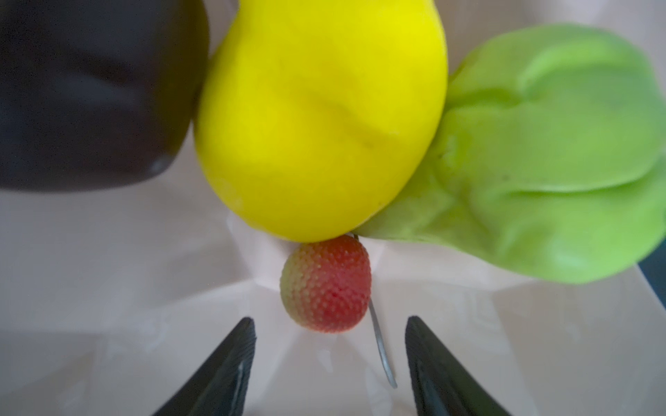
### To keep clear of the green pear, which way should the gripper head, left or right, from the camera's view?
left

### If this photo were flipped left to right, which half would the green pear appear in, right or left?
left

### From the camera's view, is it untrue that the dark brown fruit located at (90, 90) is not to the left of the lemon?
yes

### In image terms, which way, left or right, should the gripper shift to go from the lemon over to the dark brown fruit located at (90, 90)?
left

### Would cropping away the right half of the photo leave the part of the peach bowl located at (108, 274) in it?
yes

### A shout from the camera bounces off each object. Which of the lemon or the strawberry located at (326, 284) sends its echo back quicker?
the lemon

